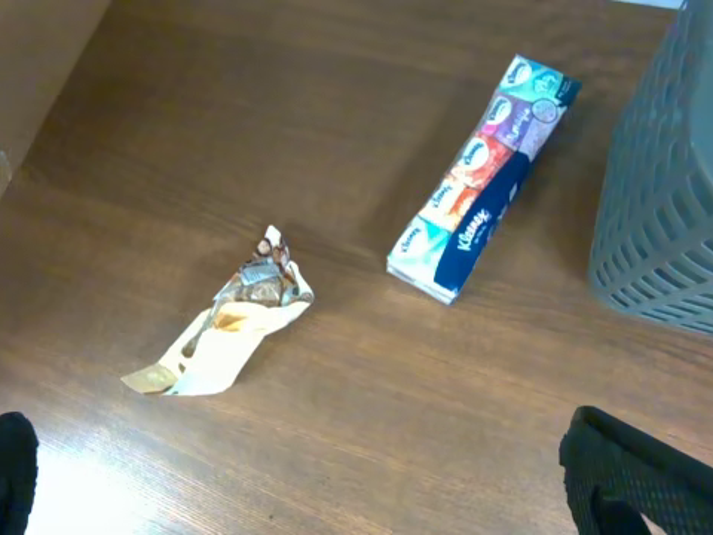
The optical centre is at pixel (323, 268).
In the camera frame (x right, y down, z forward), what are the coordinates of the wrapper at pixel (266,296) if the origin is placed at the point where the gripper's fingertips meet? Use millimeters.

(-51, -8, 354)

